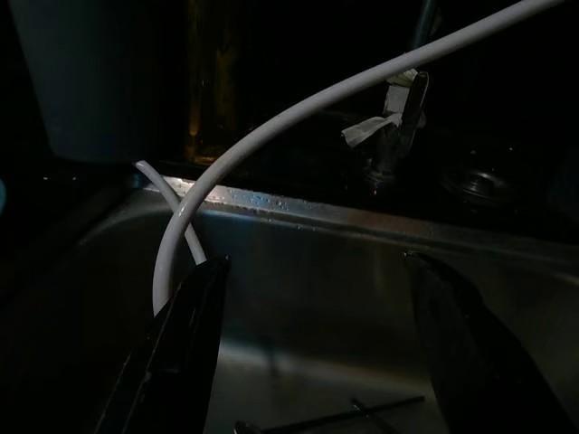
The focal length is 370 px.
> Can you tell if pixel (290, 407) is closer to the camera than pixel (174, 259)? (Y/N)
N
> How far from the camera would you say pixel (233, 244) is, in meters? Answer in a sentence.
The camera sees pixel (233, 244) at a depth of 0.367 meters.
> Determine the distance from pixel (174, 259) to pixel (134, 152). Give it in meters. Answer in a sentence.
Going straight from pixel (174, 259) to pixel (134, 152) covers 0.187 meters.
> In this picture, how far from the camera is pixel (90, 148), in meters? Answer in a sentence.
Pixel (90, 148) is at a depth of 0.339 meters.
